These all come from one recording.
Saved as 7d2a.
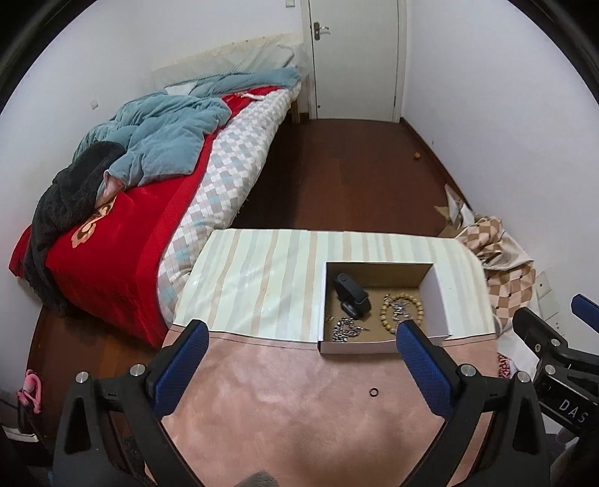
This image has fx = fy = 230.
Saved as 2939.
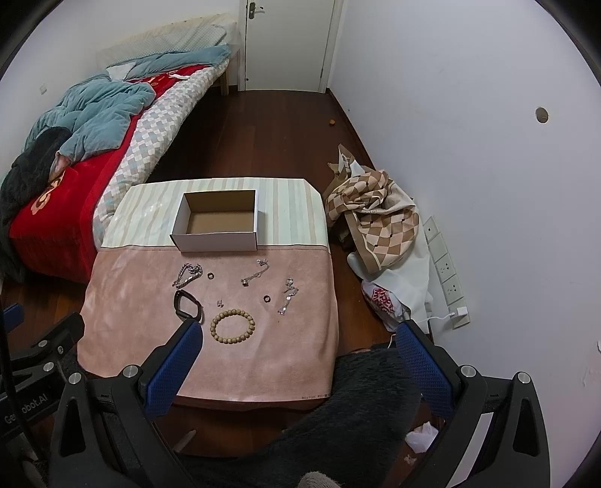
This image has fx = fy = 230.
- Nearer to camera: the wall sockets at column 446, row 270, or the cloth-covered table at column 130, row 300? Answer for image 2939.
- the cloth-covered table
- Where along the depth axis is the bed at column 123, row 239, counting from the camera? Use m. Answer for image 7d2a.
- 0.408m
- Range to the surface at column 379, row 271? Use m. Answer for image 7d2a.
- 0.336m
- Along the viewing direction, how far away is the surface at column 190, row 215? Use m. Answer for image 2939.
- 0.519m
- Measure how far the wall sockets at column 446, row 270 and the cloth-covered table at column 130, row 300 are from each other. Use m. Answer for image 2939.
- 0.961m
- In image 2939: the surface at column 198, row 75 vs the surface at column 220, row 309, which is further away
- the surface at column 198, row 75
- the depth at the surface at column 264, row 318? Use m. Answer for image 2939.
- 0.423m
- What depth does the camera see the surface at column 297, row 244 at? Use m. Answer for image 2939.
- 0.513m
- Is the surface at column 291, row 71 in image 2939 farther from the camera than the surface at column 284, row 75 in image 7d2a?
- yes
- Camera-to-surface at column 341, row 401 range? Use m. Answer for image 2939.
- 0.289m
